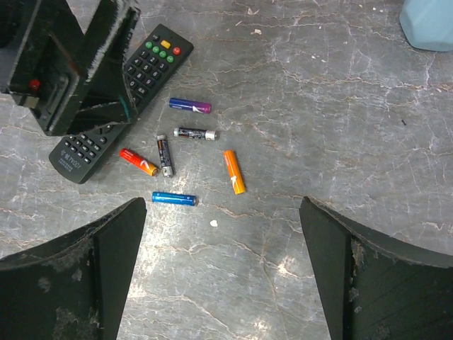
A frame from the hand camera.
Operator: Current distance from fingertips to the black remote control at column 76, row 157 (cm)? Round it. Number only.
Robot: 19
